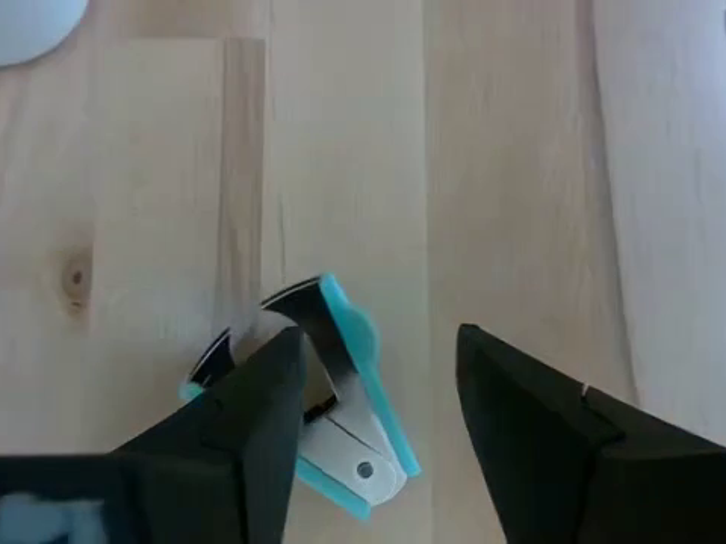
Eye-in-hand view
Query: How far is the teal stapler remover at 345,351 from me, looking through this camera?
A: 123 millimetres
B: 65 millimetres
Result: A
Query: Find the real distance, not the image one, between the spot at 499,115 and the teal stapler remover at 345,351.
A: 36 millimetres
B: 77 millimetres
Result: B
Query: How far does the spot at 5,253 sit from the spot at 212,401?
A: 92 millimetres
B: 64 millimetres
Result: A
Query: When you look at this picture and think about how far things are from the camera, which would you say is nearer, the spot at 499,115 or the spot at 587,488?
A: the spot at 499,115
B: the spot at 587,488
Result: B
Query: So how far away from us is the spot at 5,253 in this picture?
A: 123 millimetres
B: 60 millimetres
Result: A
